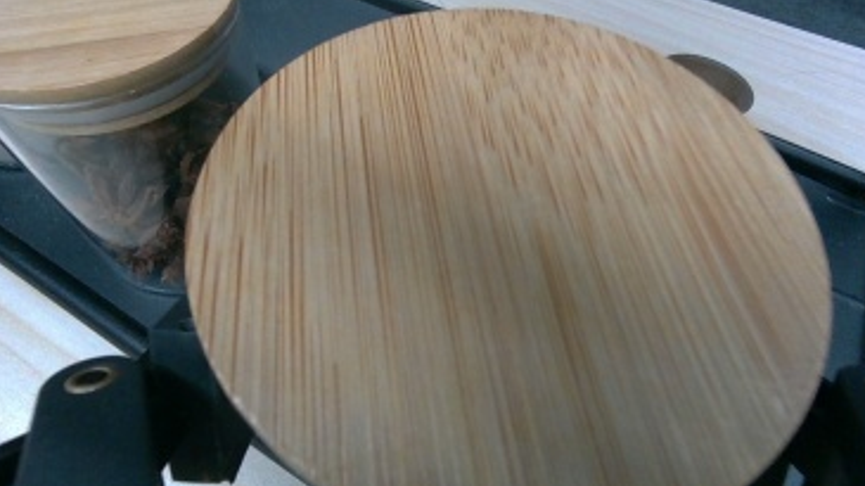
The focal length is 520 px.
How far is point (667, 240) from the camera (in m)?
0.069
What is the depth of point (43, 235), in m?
0.177
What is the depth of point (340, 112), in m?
0.081
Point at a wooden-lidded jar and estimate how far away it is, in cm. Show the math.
Location: (510, 266)
Endpoints: (186, 265), (828, 265)
Apparent size = 828 - 186 = 642 px
Real size ≈ 8.5 cm
Depth = focal length * real size / apparent size = 520 * 8.5 / 642 = 6.9 cm
